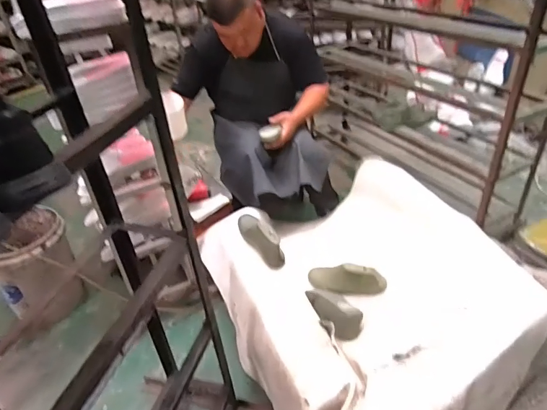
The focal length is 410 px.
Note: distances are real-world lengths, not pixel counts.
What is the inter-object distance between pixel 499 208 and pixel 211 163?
5.946 ft

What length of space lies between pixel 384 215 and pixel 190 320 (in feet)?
2.81

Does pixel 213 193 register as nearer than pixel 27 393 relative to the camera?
No

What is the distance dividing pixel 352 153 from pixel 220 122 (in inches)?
43.14

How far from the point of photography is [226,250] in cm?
136.9

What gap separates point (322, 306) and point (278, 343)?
0.591 feet

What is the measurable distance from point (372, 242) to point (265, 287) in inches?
20.00

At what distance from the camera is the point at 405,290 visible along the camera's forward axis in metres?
1.32

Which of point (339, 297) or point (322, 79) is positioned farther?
point (322, 79)

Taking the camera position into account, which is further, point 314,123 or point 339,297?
point 314,123

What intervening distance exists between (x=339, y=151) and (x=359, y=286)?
156.4 centimetres

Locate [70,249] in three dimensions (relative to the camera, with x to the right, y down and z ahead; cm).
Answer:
(-79.5, 17.4, 157.4)

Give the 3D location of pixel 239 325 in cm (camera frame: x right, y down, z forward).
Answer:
(-10.8, 37.9, 127.7)

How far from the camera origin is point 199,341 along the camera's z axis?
98.9 cm

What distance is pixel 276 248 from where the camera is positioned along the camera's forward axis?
1.21 metres

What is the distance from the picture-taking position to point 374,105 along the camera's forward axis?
257.3cm

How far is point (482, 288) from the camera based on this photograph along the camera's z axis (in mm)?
1206

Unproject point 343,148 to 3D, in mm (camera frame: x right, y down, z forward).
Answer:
(448, -361, 2587)

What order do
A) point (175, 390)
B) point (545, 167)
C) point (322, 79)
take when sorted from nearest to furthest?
point (175, 390), point (322, 79), point (545, 167)

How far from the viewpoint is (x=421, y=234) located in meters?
1.46

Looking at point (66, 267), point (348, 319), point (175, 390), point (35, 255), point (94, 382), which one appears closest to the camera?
point (94, 382)

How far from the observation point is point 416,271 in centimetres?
136.3

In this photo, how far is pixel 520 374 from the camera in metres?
1.10
